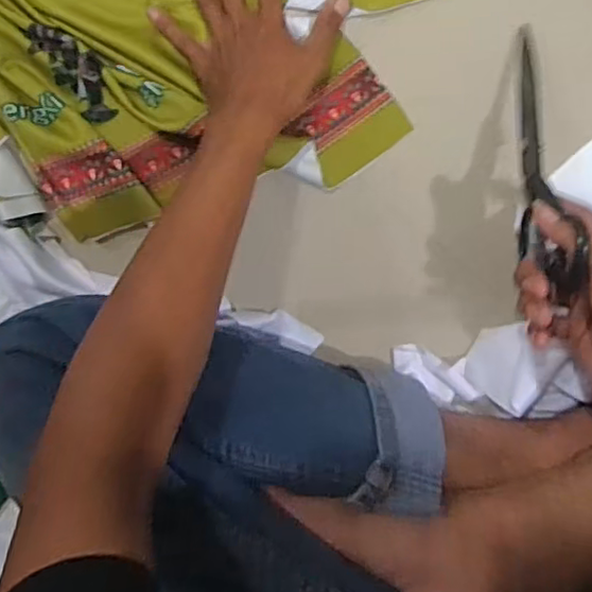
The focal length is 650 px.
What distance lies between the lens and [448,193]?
510 millimetres

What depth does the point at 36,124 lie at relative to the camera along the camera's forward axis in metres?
0.506

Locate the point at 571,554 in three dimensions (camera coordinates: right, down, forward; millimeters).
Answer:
(174, 153, 441)

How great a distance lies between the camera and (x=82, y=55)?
1.621 feet

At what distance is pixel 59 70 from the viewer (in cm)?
50.7

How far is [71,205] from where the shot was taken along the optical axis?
52.8 cm

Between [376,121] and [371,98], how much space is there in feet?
0.064

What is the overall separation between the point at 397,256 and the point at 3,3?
369 millimetres

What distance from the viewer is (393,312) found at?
0.531 metres

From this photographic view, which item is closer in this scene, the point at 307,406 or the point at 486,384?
the point at 307,406

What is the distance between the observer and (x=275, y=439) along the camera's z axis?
45.6 centimetres

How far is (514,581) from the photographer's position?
443mm

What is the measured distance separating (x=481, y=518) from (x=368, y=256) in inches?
7.69

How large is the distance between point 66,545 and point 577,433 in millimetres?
342

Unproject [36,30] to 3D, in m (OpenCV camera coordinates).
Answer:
(-0.202, -0.209, 0.487)

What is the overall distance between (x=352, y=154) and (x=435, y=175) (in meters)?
0.069

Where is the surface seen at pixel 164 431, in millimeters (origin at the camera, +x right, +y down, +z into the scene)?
(-66, 64, 370)

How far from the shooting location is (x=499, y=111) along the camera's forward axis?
49.2cm

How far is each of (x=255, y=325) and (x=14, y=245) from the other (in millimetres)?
198
